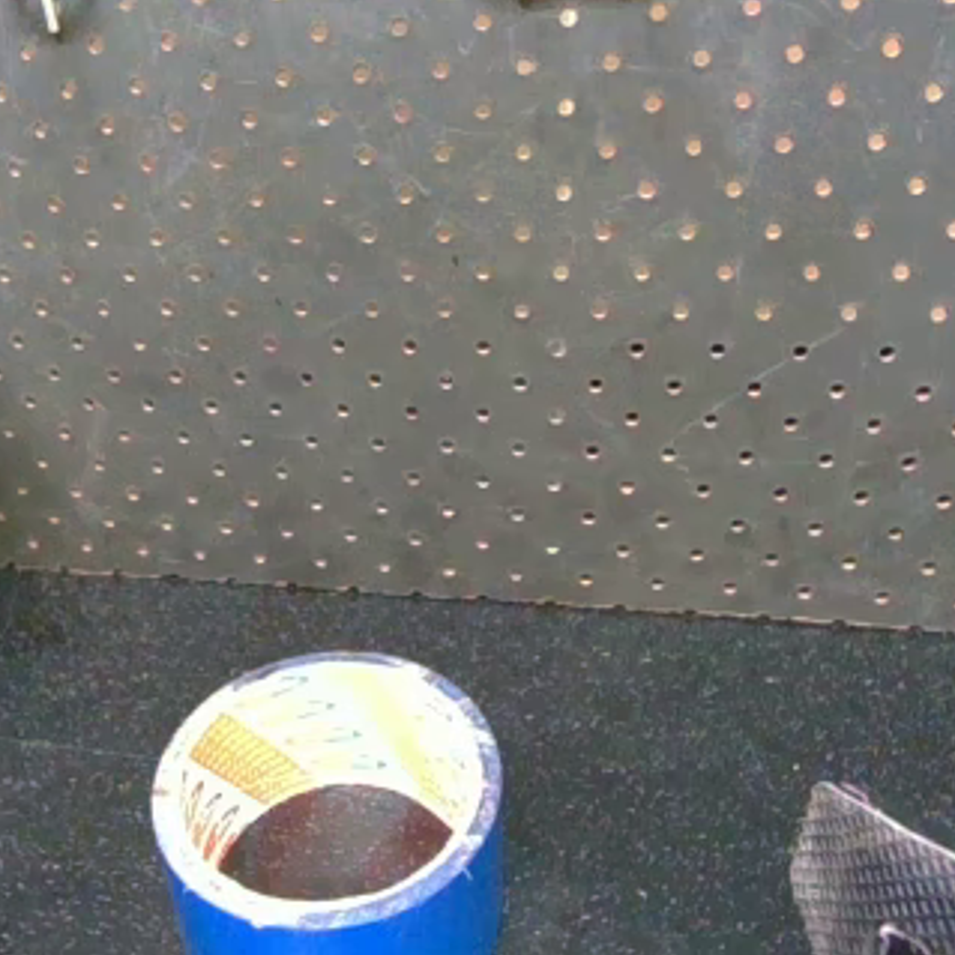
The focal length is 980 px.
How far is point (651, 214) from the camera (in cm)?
30.8
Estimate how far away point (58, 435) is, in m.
0.397
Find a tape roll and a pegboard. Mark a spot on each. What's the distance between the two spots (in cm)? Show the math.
Tape roll: pixel (330, 782), depth ≈ 30.4 cm
Pegboard: pixel (728, 288), depth ≈ 31.2 cm
Gap in the image plane ≈ 20.0 cm
Depth gap = 31.2 - 30.4 = 0.8 cm
Total distance = √(gap in the image plane² + depth gap²) = √(20.0² + 0.8²) = 20.0 cm
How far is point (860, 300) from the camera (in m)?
0.305
